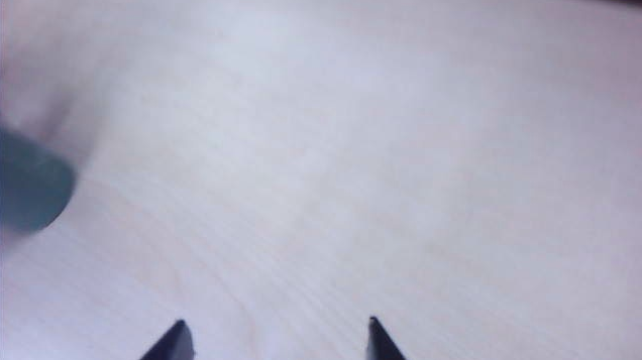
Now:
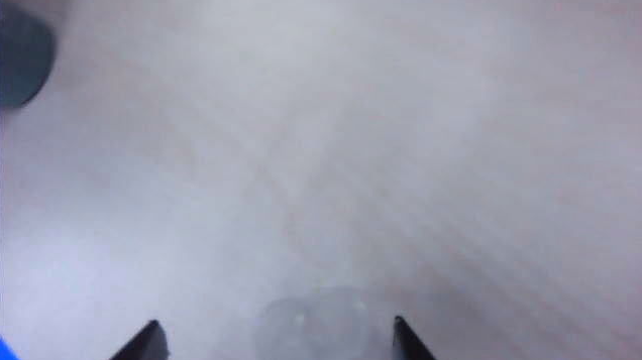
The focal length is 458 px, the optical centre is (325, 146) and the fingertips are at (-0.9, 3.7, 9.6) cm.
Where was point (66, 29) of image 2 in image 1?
[83, 173]
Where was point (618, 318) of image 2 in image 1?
out of view
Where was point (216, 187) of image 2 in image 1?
[195, 307]
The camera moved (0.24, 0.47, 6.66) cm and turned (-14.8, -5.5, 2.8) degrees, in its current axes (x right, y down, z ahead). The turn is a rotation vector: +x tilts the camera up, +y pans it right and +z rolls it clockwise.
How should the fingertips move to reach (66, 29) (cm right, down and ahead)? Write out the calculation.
In image 1: (83, 173)
Lens distortion: small
Corrected for the turn = (83, 173) rotated by (14.8, 5.5, -2.8) degrees = (132, 65)
Shift in x = 132 − 66 = 66 px
Pixels from centre = 132 − 325 = -193 px
Depth = (focal length × move right − pixels from centre × move ahead) ÷ shift = (458 × 0.24 − (-193) × 6.66) ÷ 66 = (109.92 − (-1285.38)) ÷ 66 = 1395.3 ÷ 66 = 21.1 cm
Right of the camera = (x − centre x) × depth ÷ focal length = (66 − 325) × 21.1 ÷ 458 = -11.9 cm
Down from the camera = (y − centre y) × depth ÷ focal length = (29 − 146) × 21.1 ÷ 458 = -5.4 cm
From the fingertips = (right, down, depth) − fingertips = (-11.9, -5.4, 21.1) − (-0.9, 3.7, 9.6) = (-11.0, -9.1, 11.5) cm
Would closing now pinch that exact spot? no
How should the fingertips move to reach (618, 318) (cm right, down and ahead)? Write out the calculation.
In image 1: out of view, so can't triangulate
Estimated depth ≈ 11.0 cm
Right of the camera = (x − centre x) × depth ÷ focal length = (618 − 325) × 11.0 ÷ 458 = 7.0 cm
Down from the camera = (y − centre y) × depth ÷ focal length = (318 − 146) × 11.0 ÷ 458 = 4.1 cm
From the fingertips = (right, down, depth) − fingertips = (7.0, 4.1, 11.0) − (-0.9, 3.7, 9.6) = (7.9, 0.4, 1.4) cm
Would closing now pinch that exact spot? no
